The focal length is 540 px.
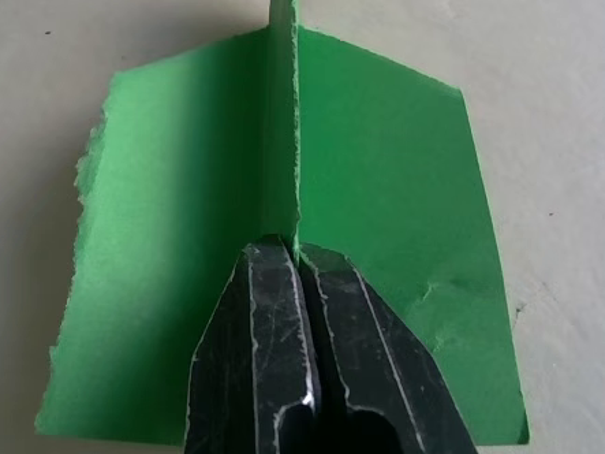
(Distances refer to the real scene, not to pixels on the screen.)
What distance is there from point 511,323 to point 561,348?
11 mm

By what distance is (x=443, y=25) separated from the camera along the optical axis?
170mm

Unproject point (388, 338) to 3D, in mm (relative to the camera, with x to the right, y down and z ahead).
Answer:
(11, 14, 70)

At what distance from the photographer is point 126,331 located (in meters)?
0.101

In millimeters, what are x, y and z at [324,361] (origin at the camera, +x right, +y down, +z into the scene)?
(2, 16, 66)

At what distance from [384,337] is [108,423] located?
0.055 m

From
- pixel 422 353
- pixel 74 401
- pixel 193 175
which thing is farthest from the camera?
pixel 193 175

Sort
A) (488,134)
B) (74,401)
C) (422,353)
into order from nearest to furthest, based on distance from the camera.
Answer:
(422,353)
(74,401)
(488,134)

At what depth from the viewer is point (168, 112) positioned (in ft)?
0.425

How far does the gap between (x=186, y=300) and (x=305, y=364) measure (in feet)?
0.158

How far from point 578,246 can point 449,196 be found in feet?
0.110

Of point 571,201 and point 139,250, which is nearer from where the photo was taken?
point 139,250

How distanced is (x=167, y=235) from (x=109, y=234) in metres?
0.012

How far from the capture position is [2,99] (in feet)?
0.499

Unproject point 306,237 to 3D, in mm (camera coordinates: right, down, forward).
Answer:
(1, 2, 115)

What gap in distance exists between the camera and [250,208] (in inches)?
4.70

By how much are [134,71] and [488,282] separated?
10.0 cm

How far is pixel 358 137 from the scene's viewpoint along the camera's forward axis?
12.9 centimetres

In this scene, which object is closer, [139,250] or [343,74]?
[139,250]

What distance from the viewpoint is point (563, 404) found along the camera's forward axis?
0.382ft

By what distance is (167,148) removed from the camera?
0.407 ft

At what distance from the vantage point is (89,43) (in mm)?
164

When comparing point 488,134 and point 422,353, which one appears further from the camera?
point 488,134
